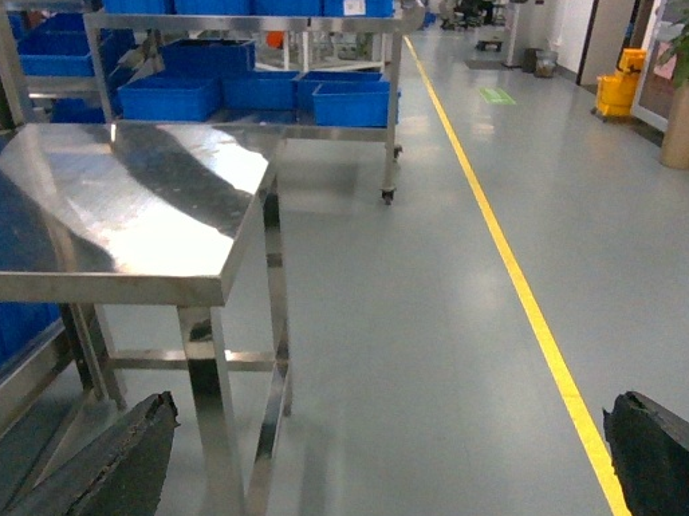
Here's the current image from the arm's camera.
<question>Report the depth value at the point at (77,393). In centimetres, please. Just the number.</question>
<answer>150.8</answer>
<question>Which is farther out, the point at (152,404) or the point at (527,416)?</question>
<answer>point at (527,416)</answer>
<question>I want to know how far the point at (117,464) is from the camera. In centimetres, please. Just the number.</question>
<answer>7.6</answer>
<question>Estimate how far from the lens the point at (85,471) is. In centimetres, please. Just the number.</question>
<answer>7.4</answer>
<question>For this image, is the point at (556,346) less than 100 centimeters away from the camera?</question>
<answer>No</answer>
